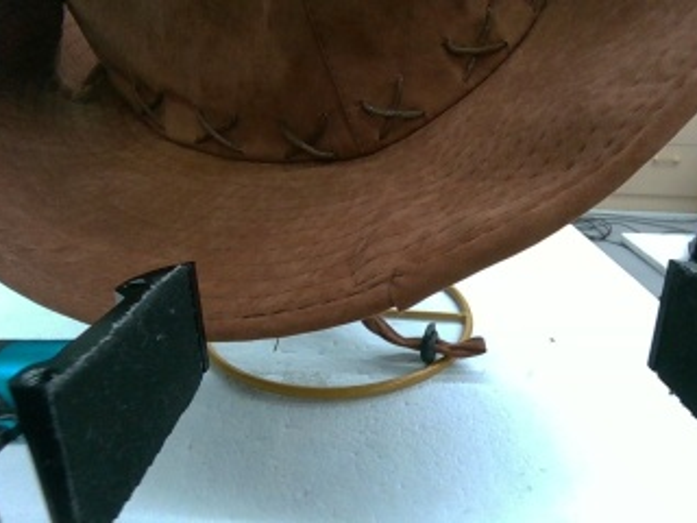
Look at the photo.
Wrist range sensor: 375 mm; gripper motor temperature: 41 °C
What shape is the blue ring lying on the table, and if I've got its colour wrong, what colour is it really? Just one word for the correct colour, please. Yellow
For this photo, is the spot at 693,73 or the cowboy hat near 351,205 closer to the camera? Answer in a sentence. Looking at the spot at 693,73 and the cowboy hat near 351,205, the camera sits closer to the spot at 693,73.
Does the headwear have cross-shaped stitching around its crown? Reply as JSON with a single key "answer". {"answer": "yes"}
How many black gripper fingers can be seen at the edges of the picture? Two gripper fingers
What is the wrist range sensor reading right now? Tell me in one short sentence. The wrist range sensor reads 375 mm.
